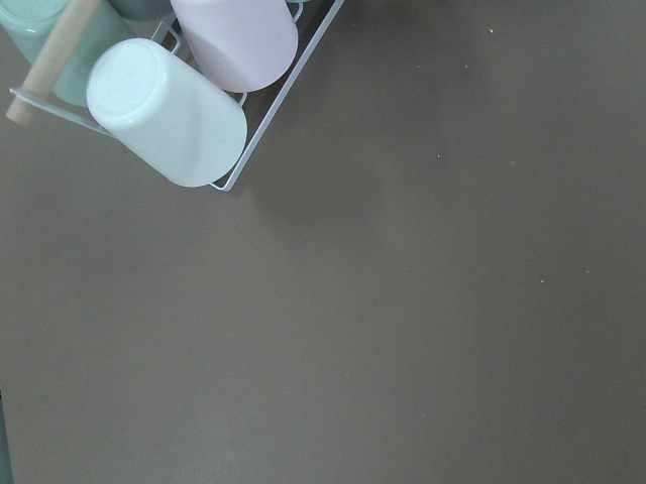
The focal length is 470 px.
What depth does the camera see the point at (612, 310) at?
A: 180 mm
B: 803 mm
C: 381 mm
C
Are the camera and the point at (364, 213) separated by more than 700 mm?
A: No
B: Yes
A
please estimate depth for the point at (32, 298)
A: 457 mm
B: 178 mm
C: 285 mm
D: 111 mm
A
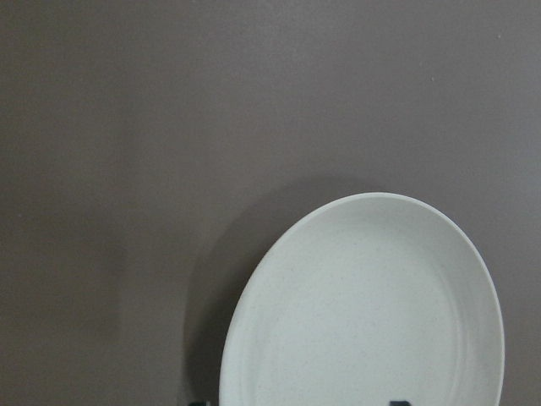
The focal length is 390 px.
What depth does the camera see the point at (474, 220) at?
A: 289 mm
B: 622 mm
A
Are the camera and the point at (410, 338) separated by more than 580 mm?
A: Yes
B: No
B
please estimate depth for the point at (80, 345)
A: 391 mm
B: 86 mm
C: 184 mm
C
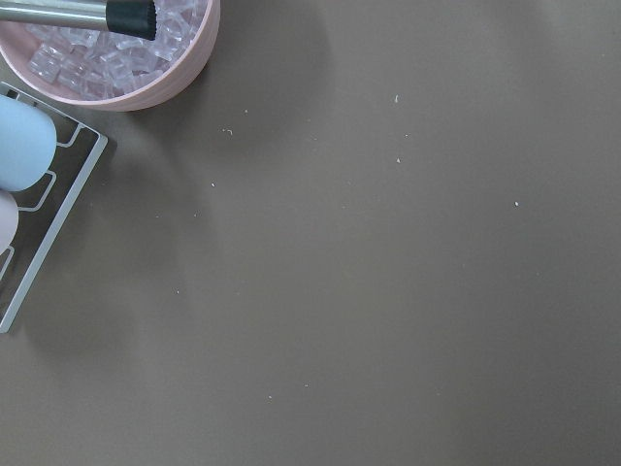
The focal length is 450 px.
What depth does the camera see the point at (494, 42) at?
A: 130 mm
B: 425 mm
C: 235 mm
B
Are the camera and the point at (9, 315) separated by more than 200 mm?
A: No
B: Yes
B
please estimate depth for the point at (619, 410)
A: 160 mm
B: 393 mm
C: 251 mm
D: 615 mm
B
